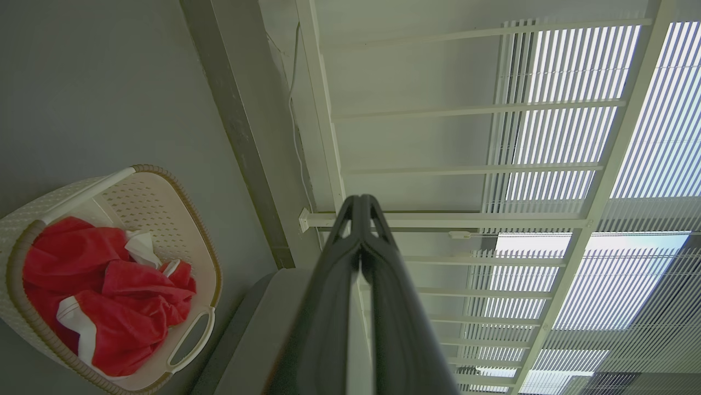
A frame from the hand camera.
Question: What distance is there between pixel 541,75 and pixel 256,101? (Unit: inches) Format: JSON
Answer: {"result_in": 30.6}

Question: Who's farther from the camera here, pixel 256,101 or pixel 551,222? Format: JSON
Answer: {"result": "pixel 551,222"}

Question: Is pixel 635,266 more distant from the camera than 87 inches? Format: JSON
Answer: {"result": false}

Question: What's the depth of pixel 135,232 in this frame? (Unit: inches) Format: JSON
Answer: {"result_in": 16.8}

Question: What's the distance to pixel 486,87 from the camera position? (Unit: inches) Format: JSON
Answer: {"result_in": 35.0}

